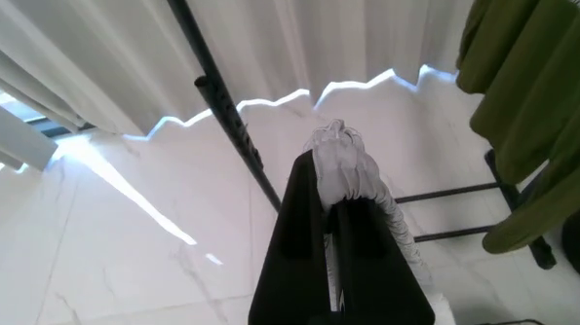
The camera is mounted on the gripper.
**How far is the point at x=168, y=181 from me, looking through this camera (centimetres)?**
131.6 centimetres.

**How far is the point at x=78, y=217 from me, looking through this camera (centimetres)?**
130.4 centimetres.

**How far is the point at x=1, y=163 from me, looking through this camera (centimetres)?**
153.4 centimetres.

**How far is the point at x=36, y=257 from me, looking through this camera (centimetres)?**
124.0 centimetres.

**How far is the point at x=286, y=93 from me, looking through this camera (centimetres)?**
141.4 centimetres.

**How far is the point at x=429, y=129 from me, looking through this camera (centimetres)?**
121.5 centimetres.

